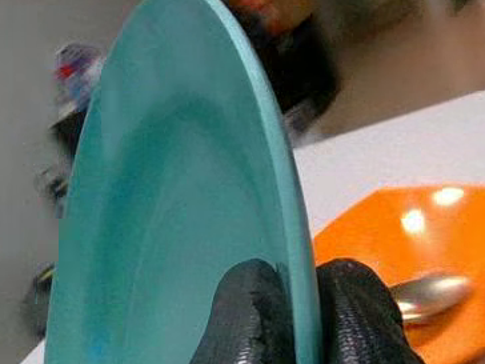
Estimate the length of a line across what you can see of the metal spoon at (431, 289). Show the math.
True size ≈ 2.4 cm
Edge pixels: (427, 275), (440, 313)
Size in the image = √((440 − 427)² + (313 − 275)²) = 40 px
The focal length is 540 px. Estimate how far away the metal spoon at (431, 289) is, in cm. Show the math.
Depth = focal length × true size ÷ size in the image = 540 × 2.4 ÷ 40 = 32.4 cm
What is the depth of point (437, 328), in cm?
32.3
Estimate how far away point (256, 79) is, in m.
0.088
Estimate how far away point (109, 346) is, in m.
0.216
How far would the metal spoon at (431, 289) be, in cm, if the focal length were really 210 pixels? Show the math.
Depth = focal length × true size ÷ size in the image = 210 × 2.4 ÷ 40 = 12.6 cm
